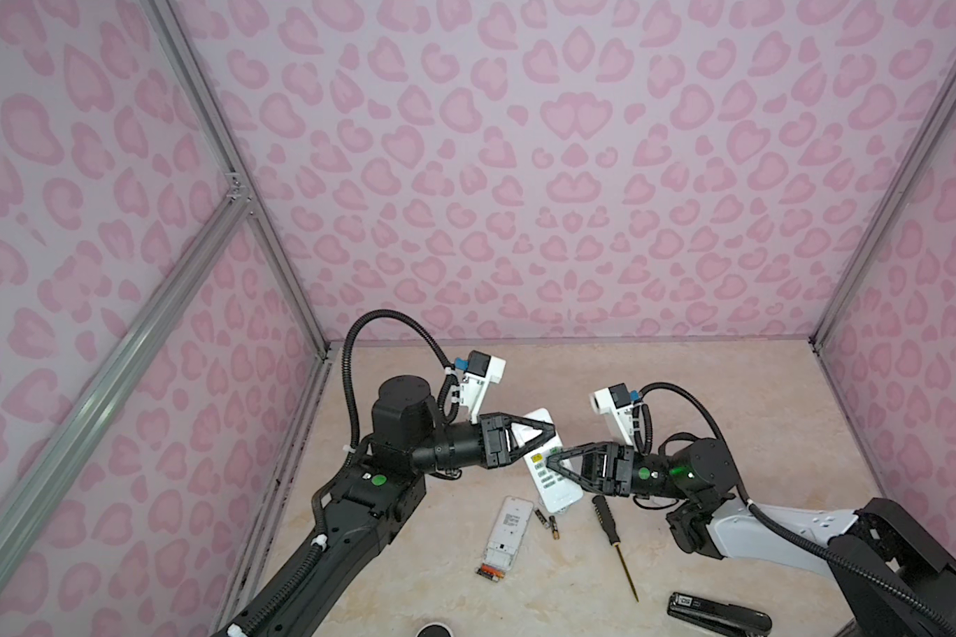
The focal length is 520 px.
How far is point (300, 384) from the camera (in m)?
1.188
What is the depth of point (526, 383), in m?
1.154
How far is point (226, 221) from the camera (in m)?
0.867
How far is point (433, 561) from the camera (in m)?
0.901
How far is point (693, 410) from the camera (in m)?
0.768
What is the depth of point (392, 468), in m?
0.584
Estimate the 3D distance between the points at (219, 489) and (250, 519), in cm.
12.1
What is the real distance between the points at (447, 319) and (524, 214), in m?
0.324
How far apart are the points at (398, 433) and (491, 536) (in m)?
0.419
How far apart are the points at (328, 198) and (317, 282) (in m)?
0.212
